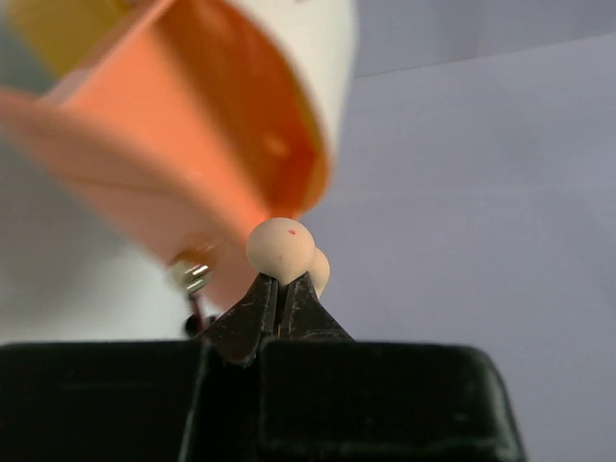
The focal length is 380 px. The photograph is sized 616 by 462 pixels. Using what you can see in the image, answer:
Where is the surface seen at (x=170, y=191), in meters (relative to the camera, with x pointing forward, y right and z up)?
(0.157, -0.054, 0.018)

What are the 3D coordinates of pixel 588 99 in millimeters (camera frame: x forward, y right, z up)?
(627, 483, 227)

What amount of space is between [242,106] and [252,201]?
0.077 meters

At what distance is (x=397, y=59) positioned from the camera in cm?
70.5

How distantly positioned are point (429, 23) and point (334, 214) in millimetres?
380

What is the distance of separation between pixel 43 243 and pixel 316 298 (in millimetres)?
315

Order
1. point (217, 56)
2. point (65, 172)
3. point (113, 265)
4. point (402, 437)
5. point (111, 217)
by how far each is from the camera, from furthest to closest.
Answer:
point (113, 265)
point (217, 56)
point (111, 217)
point (65, 172)
point (402, 437)

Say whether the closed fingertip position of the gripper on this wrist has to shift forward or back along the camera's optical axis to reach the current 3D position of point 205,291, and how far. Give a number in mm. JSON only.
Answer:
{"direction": "forward", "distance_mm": 91}

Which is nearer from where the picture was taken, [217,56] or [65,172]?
[65,172]

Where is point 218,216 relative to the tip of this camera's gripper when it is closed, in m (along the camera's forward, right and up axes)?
(0.015, -0.031, 0.025)

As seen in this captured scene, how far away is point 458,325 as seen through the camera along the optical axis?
0.703 m

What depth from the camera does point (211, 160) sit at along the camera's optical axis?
0.261 metres

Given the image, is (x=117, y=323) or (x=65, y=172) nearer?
(x=65, y=172)

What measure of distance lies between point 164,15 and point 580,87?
704 millimetres

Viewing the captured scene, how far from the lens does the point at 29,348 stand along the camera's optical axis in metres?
0.034

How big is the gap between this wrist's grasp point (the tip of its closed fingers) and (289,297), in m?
0.041

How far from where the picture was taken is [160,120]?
0.216 metres

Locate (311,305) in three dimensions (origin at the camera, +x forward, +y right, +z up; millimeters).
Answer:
(102, 3, -19)

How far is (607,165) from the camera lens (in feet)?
2.017

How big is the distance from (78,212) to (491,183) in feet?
2.137

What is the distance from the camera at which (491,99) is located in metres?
0.684

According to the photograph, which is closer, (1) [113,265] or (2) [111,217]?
(2) [111,217]

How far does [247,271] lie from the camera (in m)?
0.206

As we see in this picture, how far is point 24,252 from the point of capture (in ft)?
1.019

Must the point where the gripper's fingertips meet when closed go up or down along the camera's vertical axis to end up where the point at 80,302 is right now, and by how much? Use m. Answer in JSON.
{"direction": "down", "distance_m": 0.048}

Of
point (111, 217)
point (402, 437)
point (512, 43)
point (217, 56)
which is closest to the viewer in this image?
point (402, 437)

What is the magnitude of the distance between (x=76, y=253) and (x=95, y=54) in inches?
9.60
